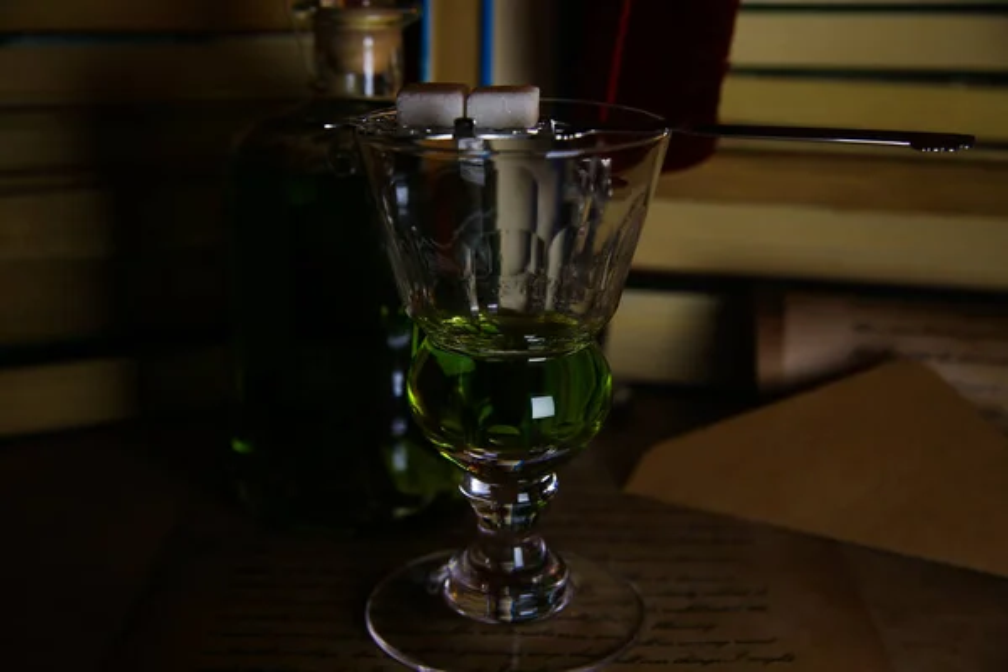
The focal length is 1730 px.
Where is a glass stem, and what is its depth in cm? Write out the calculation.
Position in the image: (508, 555)
Endpoints: (504, 622), (511, 483)
Size in the image = √((511 − 504)² + (622 − 483)²) = 139 px
Actual size ≈ 4.0 cm
Distance = focal length × actual size / size in the image = 1730 × 4.0 / 139 = 49.8 cm
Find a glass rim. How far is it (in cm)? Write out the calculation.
Position in the image: (424, 145)
Endpoints: (360, 138), (669, 131)
Size in the image = √((669 − 360)² + (138 − 131)²) = 309 px
Actual size ≈ 8.1 cm
Distance = focal length × actual size / size in the image = 1730 × 8.1 / 309 = 45.3 cm
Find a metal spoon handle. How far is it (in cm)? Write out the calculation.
Position in the image: (835, 135)
Endpoints: (681, 128), (973, 141)
Size in the image = √((973 − 681)² + (141 − 128)²) = 292 px
Actual size ≈ 7.5 cm
Distance = focal length × actual size / size in the image = 1730 × 7.5 / 292 = 44.4 cm
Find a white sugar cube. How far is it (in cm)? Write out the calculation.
Position in the image: (430, 105)
Endpoints: (395, 108), (464, 101)
Size in the image = √((464 − 395)² + (108 − 101)²) = 69 px
Actual size ≈ 1.8 cm
Distance = focal length × actual size / size in the image = 1730 × 1.8 / 69 = 45.1 cm
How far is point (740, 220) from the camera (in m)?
0.611
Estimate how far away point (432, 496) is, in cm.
53.8
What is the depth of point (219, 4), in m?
0.585
